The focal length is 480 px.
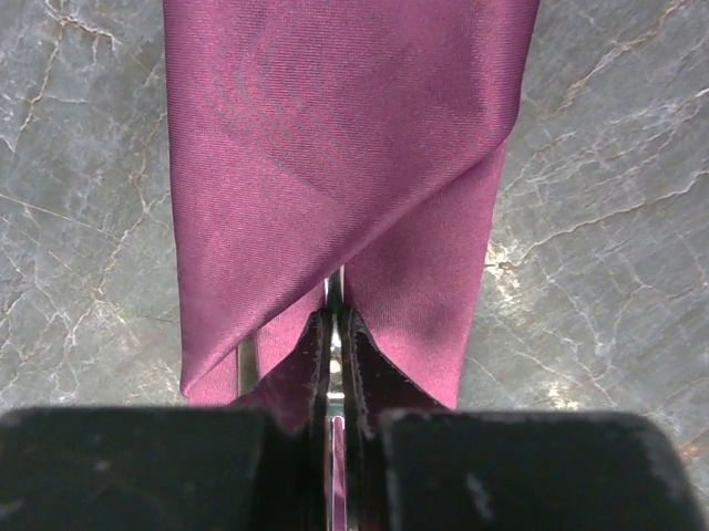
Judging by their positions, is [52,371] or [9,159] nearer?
[9,159]

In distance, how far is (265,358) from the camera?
0.159m

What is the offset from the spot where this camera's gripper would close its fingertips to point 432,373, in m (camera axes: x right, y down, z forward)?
(0.030, 0.018, 0.007)

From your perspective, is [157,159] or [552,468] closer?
[552,468]

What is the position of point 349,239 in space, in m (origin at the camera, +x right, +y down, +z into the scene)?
(-0.001, -0.007, 0.130)

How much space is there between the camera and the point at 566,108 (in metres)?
0.130

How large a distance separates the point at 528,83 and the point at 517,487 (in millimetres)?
120

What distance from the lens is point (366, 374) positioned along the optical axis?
0.094m

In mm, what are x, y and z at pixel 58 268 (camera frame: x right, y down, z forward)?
(-101, 1, 160)

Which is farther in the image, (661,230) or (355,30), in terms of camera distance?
(661,230)

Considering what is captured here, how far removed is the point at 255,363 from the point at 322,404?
0.084m

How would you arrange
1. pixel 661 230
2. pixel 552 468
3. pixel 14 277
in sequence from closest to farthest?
pixel 552 468, pixel 661 230, pixel 14 277

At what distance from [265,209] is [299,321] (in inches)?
1.57

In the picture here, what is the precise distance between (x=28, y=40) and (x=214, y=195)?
69 millimetres

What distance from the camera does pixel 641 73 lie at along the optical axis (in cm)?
12.5

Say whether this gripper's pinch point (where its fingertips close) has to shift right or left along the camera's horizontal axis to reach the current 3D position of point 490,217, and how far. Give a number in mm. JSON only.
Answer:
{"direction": "right", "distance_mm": 44}

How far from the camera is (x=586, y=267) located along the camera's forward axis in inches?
5.80

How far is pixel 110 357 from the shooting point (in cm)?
17.4

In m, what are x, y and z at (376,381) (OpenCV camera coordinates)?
(0.004, 0.022, 0.090)

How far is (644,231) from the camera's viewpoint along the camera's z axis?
14.2 centimetres

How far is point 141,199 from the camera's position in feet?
0.486

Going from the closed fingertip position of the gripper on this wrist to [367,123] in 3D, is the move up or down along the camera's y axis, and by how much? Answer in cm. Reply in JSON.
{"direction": "up", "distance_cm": 5.3}

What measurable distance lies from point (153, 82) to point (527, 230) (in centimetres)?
11.7

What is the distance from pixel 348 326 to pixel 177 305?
0.069 metres

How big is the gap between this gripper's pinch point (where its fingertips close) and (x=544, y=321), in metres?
0.067

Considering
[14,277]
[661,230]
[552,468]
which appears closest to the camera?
[552,468]

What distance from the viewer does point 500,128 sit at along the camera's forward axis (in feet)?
0.386
